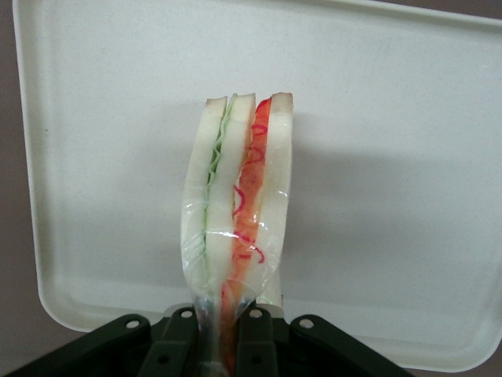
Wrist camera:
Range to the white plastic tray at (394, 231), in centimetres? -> 23.3
